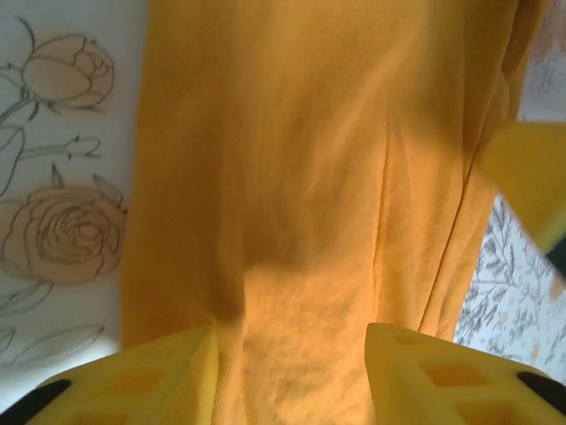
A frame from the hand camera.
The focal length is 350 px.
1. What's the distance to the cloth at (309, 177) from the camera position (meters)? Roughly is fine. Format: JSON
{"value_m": 0.12}
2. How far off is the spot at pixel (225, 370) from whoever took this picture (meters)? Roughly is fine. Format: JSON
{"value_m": 0.12}
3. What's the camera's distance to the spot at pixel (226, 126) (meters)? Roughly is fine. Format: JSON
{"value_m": 0.10}
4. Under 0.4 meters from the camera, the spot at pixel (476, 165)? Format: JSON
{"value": true}
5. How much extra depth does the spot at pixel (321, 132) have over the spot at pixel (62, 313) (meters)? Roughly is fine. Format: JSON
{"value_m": 0.03}
